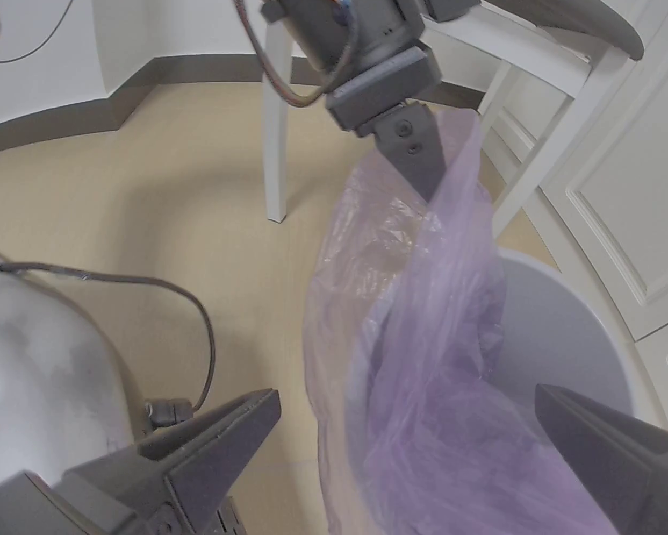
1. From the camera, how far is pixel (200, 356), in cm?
36.3 centimeters
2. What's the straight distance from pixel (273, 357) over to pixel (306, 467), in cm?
14.4 centimeters
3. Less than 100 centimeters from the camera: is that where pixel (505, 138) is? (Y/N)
Y
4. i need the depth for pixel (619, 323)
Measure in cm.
35.0 centimeters
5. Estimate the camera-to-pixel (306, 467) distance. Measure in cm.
29.7 centimeters
